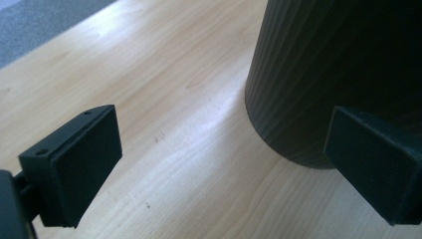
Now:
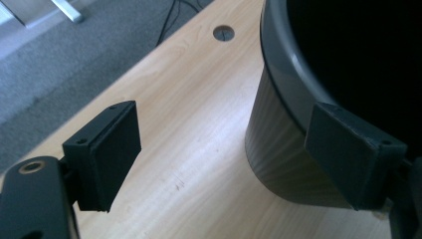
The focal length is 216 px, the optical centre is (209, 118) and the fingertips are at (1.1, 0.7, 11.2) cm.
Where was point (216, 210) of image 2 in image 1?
[204, 170]
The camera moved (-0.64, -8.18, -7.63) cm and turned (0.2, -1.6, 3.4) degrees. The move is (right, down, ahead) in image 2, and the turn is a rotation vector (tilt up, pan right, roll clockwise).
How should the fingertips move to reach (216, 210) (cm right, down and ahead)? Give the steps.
Match in image 1: (204, 170)
Lens distortion: small
Without the rotation = (204, 170) rotated by (-0.2, 1.6, -3.4) degrees = (213, 171)
Parallax in y = 171 - 210 = -39 px
Pixels from centre = 171 - 118 = 53 px
Depth = (focal length * move down - pixels from centre * move ahead) / parallax = (216 * (-8.18) - 53 * (-7.63)) / (-39) = (-1766.88 - (-404.39)) / (-39) = -1362.49 / (-39) = 34.9 cm
Right of the camera = (x - centre x) * depth / focal length = (216 - 209) * 34.9 / 216 = 1.1 cm
Down from the camera = (y - centre y) * depth / focal length = (210 - 118) * 34.9 / 216 = 14.9 cm
From the fingertips = (right, down, depth) - fingertips = (1.1, 14.9, 34.9) - (1.1, 0.7, 11.2) = (0.0, 14.2, 23.7) cm
Is that point where the fingertips would close? no
